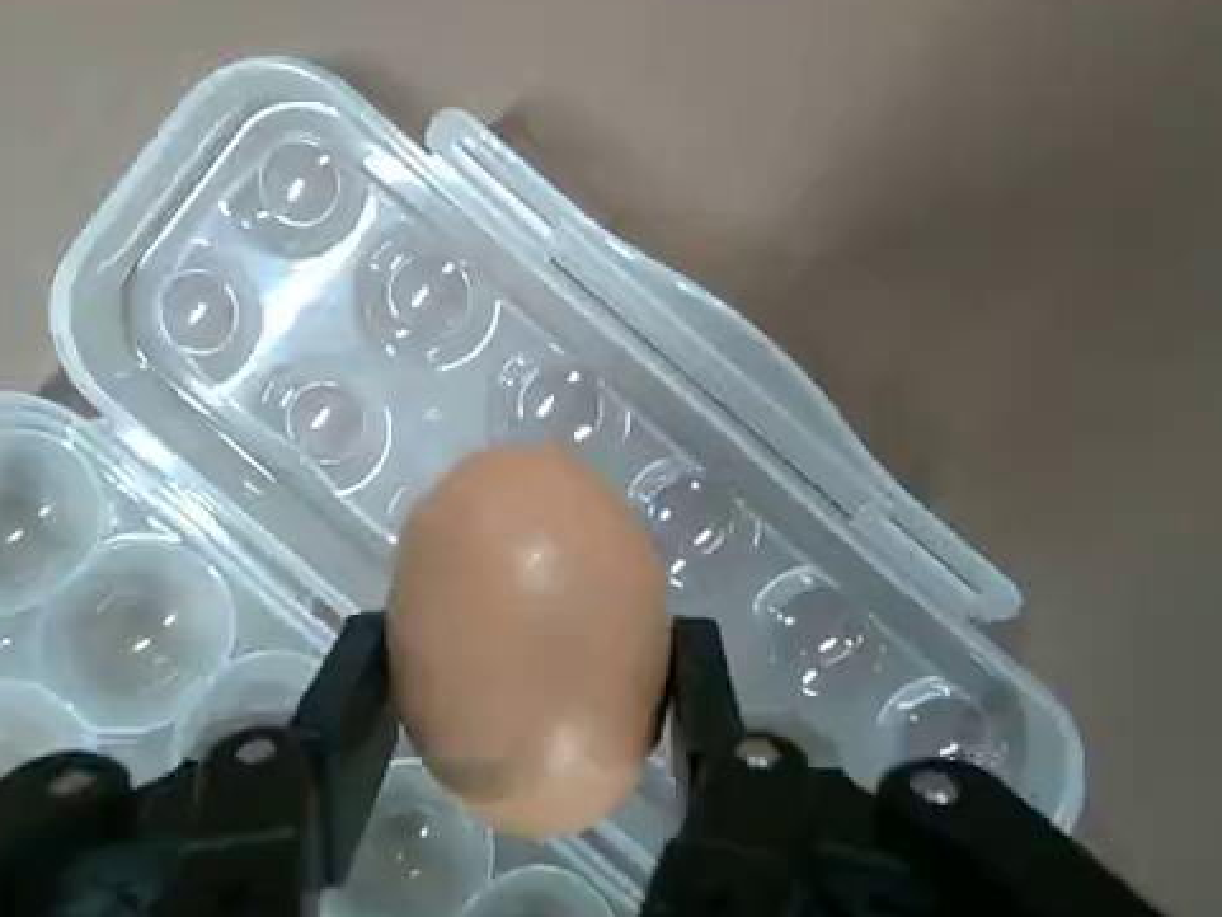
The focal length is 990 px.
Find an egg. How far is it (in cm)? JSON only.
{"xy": [524, 603], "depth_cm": 14.2}
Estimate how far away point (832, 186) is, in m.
0.265
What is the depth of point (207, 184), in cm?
27.4
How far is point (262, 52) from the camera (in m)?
0.271
